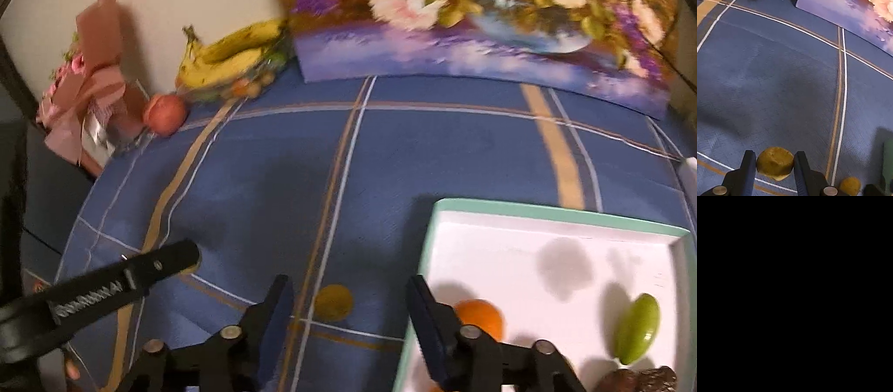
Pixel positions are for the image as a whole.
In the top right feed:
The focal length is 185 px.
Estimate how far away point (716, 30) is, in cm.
22.7
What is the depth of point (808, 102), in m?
0.219
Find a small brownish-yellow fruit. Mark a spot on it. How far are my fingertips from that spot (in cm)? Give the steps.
Where the fingertips would meet: pixel (771, 154), depth ≈ 13.1 cm
Small brownish-yellow fruit: pixel (775, 162), depth ≈ 11.0 cm
Ahead = object depth − fingertip depth = 11.0 − 13.1 = -2.1 cm
Right of the fingertips ≈ 0.2 cm
Down from the fingertips ≈ 0.0 cm
Total distance = √(ahead² + right² + down²) = √((-2.1)² + 0.2² + 0.0²) = 2.1 cm
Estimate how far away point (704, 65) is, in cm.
20.2
